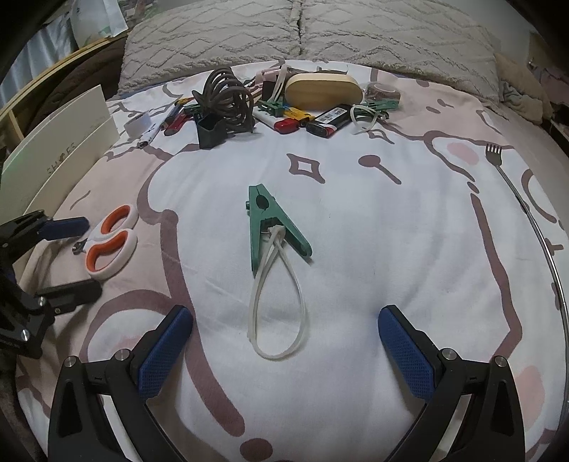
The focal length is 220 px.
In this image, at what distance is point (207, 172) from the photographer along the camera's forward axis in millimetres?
152

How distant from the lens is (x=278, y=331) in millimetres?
89

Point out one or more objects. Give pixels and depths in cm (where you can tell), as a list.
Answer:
- coiled brown cable (226, 96)
- metal back scratcher (526, 210)
- white box (68, 142)
- wooden oval case (324, 89): 19.5 cm
- green clothes peg (272, 222): 11.4 cm

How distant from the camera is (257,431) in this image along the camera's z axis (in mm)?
64

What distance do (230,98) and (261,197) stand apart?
11.9cm

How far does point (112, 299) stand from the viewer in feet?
0.318

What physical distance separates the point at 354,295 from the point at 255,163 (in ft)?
0.375

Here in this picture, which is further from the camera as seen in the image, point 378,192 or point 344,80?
point 344,80

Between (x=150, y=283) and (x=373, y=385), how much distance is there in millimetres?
120

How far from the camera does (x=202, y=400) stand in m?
0.070

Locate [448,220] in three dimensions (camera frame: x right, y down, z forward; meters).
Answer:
(0.107, -0.016, 0.116)

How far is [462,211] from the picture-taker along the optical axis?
4.69 inches

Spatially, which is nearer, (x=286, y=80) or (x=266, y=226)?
(x=266, y=226)

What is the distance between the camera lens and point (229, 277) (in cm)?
10.3

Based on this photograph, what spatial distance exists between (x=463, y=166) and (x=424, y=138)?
54 millimetres

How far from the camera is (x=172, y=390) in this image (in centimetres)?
7.1

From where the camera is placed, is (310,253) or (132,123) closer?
(310,253)

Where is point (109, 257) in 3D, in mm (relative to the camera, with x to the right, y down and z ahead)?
(-122, 9, 116)
